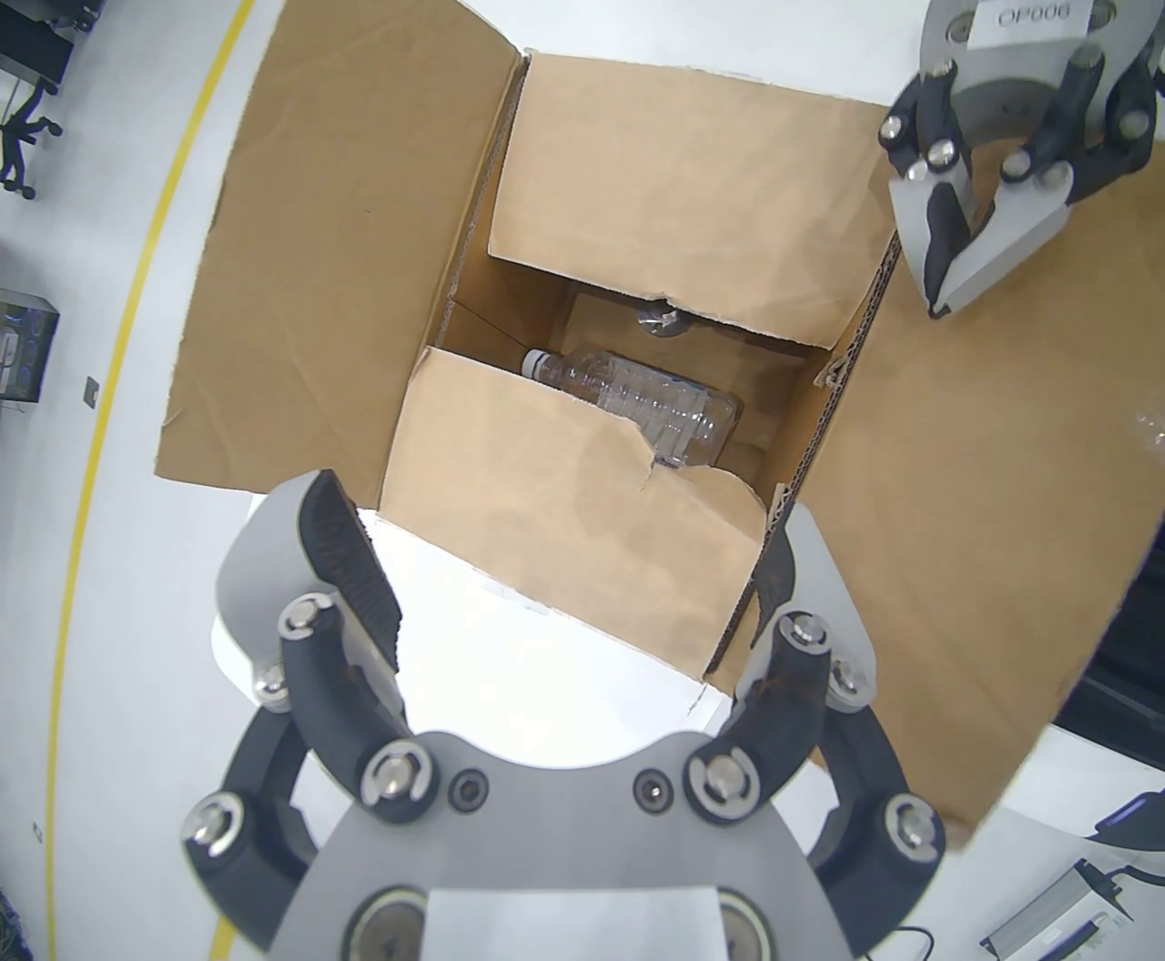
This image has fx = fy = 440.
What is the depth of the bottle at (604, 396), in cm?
38.9
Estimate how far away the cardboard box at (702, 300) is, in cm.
25.3
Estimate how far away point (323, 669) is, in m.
0.074
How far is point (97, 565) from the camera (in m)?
1.719
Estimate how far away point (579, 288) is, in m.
0.409
